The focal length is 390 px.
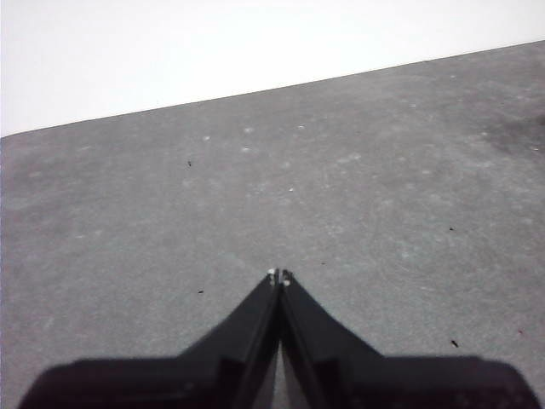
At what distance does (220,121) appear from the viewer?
0.645 metres

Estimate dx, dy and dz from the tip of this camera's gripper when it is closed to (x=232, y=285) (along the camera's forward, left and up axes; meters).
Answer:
(0.174, 0.036, -0.037)

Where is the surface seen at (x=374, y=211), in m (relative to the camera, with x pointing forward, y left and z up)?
(0.374, -0.092, -0.007)

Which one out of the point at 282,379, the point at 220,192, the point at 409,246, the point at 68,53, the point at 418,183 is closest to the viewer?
the point at 282,379

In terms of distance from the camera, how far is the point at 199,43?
69.5cm

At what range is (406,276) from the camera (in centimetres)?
29.6

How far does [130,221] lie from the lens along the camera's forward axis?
1.320 ft

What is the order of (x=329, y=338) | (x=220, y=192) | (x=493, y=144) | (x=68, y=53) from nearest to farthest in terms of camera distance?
(x=329, y=338), (x=220, y=192), (x=493, y=144), (x=68, y=53)

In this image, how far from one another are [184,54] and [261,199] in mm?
415

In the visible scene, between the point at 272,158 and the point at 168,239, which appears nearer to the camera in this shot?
the point at 168,239

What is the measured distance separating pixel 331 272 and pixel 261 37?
554 millimetres

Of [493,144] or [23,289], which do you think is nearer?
[23,289]

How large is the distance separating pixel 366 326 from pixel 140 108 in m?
0.622

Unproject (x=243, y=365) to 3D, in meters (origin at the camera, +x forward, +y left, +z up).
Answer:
(0.074, 0.007, -0.031)

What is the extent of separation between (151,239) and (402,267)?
231 mm

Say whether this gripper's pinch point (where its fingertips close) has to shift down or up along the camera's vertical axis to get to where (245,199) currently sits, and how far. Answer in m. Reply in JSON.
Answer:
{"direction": "up", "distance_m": 0.032}

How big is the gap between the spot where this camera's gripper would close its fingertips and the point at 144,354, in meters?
0.172

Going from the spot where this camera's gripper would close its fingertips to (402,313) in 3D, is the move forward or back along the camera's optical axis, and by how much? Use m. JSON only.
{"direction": "forward", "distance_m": 0.135}

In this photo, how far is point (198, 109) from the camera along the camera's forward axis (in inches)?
28.12

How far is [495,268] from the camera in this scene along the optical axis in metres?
0.294

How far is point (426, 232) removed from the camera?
339 mm

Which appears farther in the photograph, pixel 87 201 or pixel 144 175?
pixel 144 175

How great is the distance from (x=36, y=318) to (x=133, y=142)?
1.164 feet

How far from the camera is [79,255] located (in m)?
0.363

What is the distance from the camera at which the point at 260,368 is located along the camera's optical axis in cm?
9.2

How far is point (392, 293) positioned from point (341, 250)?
6.1 centimetres

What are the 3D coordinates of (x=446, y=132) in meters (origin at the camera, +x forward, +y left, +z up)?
(0.513, -0.222, 0.096)
